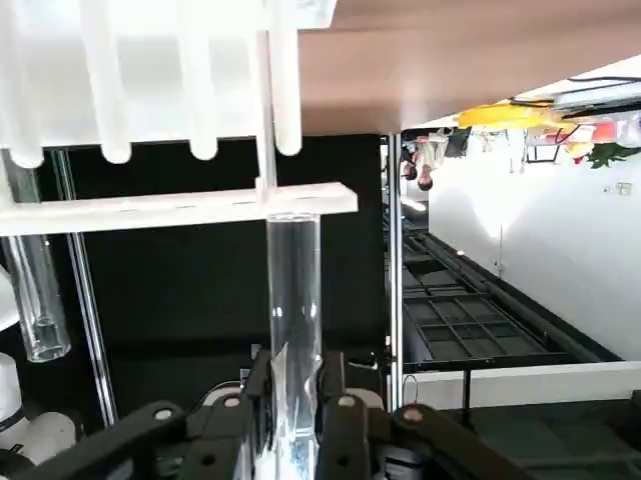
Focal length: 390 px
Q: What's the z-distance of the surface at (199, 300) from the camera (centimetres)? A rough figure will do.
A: Depth: 148 cm.
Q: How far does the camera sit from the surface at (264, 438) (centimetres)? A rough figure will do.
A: About 13 cm from the camera.
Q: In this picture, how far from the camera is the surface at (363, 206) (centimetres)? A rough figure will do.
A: I'd estimate 143 cm.
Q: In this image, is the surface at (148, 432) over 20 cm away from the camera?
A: No.
